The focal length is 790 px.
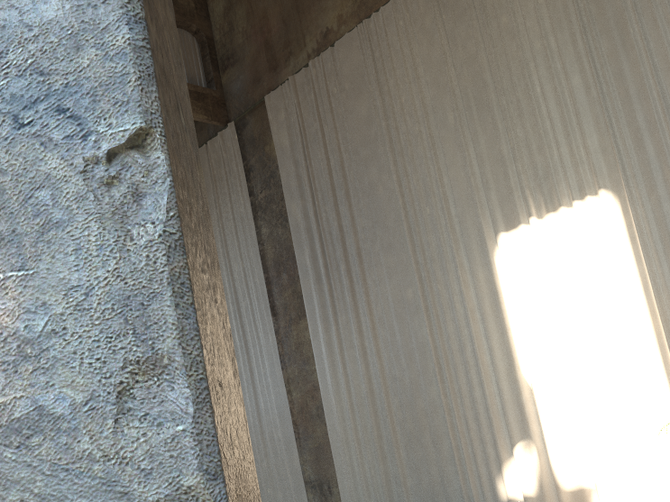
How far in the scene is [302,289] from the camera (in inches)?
551

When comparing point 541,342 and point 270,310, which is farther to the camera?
point 270,310

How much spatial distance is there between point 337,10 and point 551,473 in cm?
847

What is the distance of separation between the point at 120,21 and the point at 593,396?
9773mm

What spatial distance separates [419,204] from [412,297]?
143cm

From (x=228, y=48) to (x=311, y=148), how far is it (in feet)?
11.6

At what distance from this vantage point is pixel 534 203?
35.3 ft

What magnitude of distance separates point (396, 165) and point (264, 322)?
4094 mm

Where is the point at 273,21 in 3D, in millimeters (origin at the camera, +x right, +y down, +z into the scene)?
(-1116, -4200, 15269)

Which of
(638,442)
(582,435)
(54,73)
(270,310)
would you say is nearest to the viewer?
(54,73)

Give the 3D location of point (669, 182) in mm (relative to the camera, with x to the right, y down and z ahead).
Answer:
(3980, -813, 9428)

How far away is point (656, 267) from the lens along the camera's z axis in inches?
373

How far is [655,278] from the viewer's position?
9417 millimetres

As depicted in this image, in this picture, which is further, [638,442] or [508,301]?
[508,301]

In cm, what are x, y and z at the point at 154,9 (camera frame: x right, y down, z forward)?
(-25, -33, 114)

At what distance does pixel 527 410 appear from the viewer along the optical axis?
10.5 metres

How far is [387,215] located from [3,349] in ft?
38.8

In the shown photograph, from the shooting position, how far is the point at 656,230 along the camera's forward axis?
951 centimetres

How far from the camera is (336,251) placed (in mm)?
13508

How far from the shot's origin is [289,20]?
14935 millimetres

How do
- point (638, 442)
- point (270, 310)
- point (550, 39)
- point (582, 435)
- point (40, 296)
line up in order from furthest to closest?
point (270, 310) → point (550, 39) → point (582, 435) → point (638, 442) → point (40, 296)

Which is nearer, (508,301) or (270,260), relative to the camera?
(508,301)

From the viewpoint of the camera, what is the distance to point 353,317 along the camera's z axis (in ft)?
42.6
